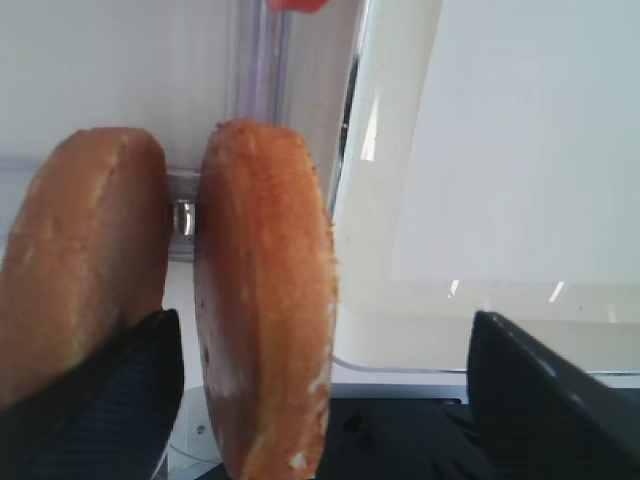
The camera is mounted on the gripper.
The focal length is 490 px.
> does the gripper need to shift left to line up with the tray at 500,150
no
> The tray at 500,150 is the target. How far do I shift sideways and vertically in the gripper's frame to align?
0.068 meters right, 0.026 meters up
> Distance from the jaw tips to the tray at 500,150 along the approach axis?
~0.079 meters
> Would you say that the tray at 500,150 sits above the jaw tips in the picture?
yes
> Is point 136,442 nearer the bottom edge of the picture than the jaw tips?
yes
